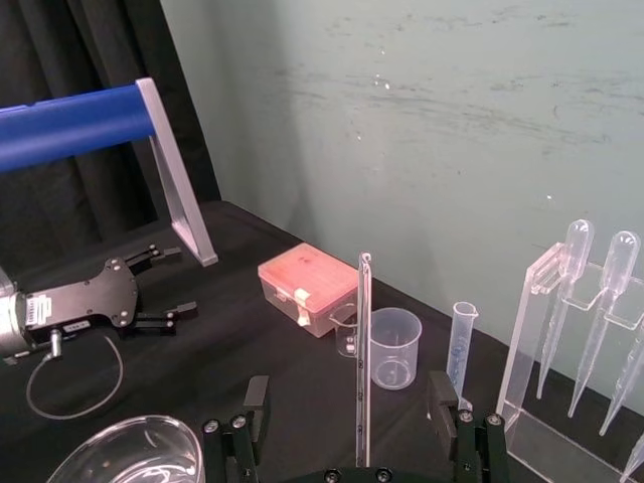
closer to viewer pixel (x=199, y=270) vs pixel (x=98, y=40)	pixel (x=199, y=270)
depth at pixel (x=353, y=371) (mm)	431
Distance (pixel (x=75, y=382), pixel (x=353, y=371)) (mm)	321
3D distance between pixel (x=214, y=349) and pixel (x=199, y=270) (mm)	186
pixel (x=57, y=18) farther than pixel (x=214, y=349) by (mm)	367
